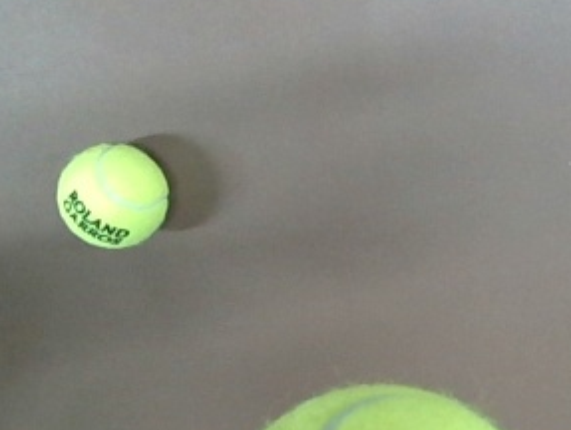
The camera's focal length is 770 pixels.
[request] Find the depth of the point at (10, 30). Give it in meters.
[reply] Around 0.549 m.
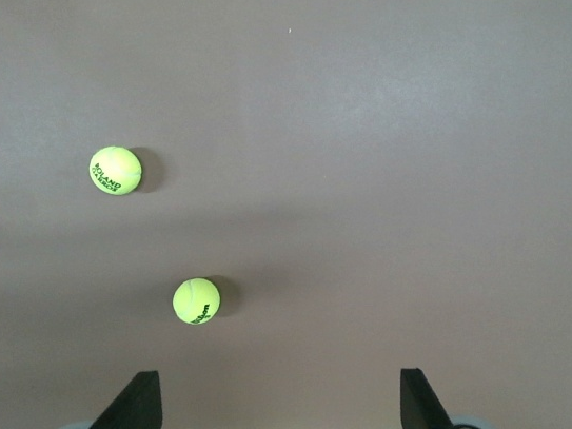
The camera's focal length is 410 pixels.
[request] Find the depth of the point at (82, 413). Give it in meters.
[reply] Around 0.710 m.
